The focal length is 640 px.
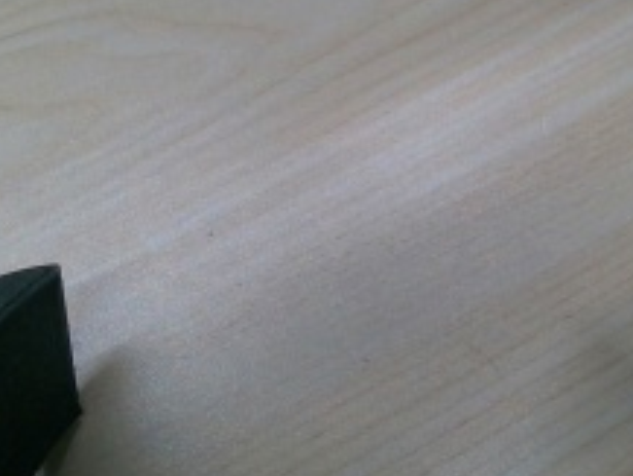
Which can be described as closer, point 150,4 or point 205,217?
point 205,217

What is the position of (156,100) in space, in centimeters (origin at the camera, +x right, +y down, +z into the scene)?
(-3.3, -2.8, 13.0)

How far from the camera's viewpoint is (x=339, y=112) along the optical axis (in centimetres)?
12.9

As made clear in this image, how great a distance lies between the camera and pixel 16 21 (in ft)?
0.461

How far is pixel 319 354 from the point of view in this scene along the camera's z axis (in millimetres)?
106

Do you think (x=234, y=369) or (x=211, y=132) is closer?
(x=234, y=369)

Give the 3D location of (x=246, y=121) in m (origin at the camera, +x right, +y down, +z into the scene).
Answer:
(-0.014, -0.023, 0.128)

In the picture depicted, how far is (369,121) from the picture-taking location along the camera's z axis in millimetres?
128

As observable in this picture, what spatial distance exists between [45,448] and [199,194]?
5.6 centimetres

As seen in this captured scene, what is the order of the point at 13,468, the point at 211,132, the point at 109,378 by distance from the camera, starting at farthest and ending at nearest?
the point at 211,132 > the point at 109,378 > the point at 13,468

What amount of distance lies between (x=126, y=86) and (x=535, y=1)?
91 mm

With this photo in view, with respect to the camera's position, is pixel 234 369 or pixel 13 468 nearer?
pixel 13 468

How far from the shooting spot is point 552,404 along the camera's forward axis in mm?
101

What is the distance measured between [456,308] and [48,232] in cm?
7.5

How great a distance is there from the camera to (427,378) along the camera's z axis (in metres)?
0.104

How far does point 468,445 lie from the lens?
0.099 m

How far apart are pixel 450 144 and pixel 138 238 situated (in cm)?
6.2

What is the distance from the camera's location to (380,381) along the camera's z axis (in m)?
0.104

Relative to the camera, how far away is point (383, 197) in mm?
120

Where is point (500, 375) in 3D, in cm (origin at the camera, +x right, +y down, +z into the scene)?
(3.0, 2.3, 10.4)

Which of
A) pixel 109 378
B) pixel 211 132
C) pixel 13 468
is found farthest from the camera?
pixel 211 132

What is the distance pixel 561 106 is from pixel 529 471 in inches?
2.85

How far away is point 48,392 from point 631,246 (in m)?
0.099
